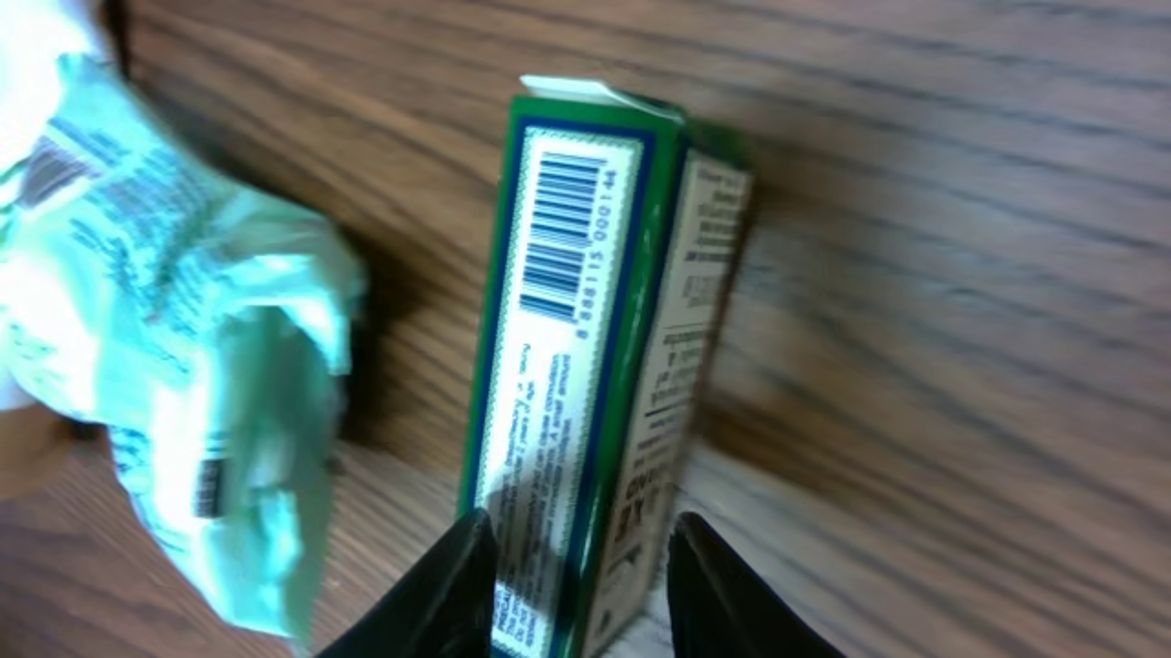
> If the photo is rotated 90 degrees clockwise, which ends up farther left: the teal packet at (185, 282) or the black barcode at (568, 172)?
the teal packet
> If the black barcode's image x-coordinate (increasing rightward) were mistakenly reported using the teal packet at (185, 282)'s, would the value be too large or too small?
too small
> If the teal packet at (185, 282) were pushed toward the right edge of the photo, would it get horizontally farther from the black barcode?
no
